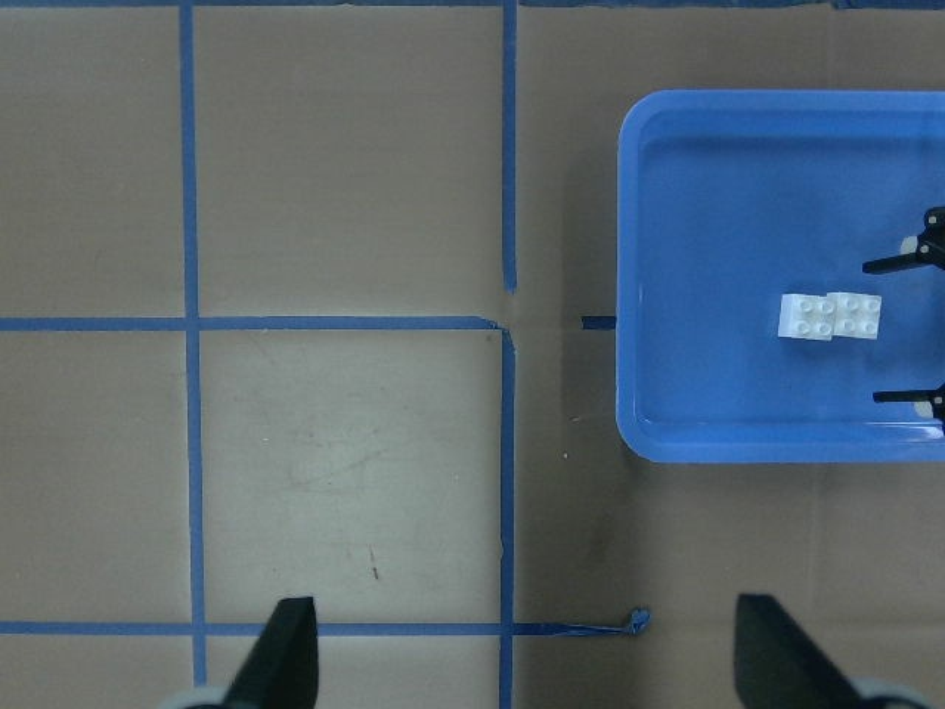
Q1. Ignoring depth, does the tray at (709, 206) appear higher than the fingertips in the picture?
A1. yes

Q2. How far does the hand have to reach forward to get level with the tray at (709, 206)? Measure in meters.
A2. about 0.372 m

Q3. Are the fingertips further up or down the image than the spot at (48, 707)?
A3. up

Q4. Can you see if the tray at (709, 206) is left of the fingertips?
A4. no

